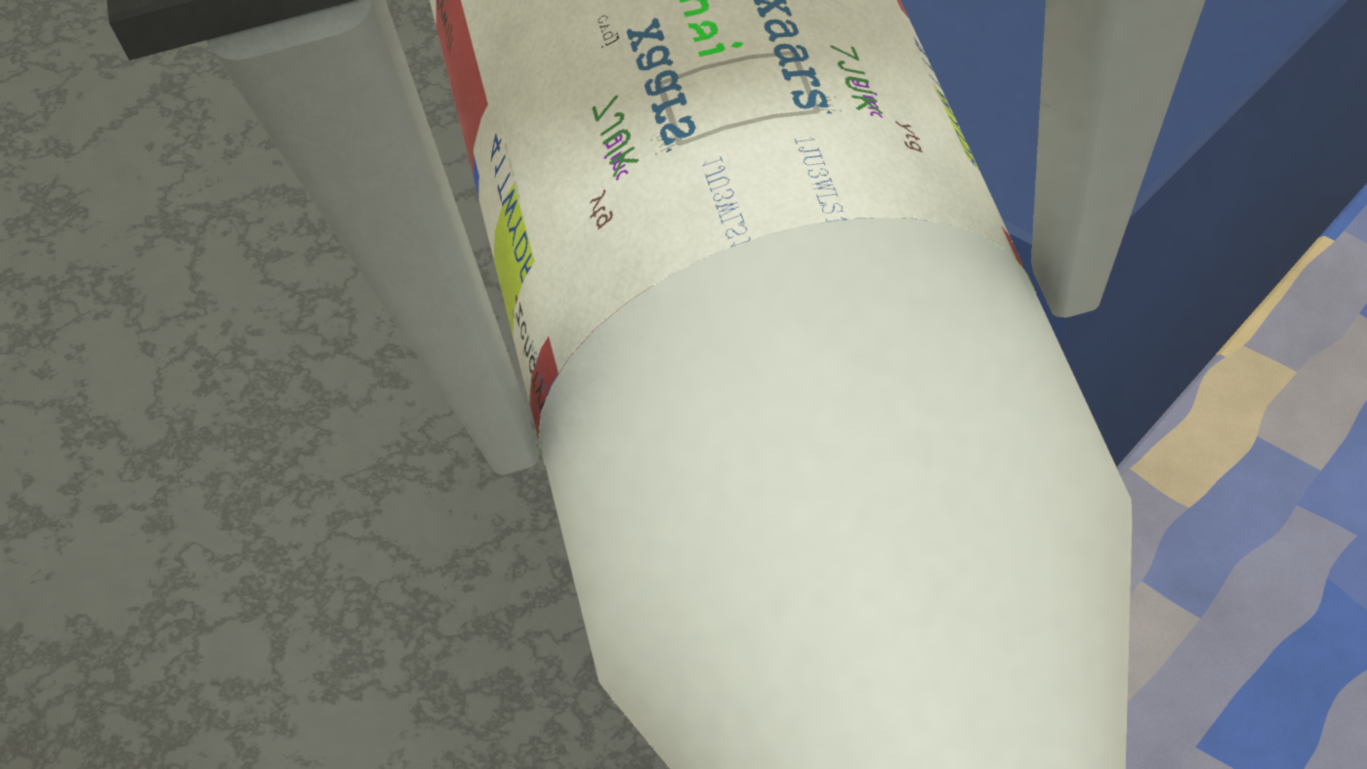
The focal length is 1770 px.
<question>distance point (x=239, y=157) and point (x=743, y=366)
A: 0.21 metres B: 0.93 metres C: 1.99 metres D: 0.44 metres</question>
<answer>C</answer>
<question>What depth does the camera see point (x=743, y=366) at?
A: 0.22 metres B: 0.11 metres</question>
<answer>A</answer>
<question>the camera and point (x=602, y=424) less than 0.38 metres apart?
A: Yes B: No</question>
<answer>A</answer>
<question>hey which is further back, point (x=690, y=110) or point (x=457, y=83)
A: point (x=457, y=83) B: point (x=690, y=110)</question>
<answer>A</answer>
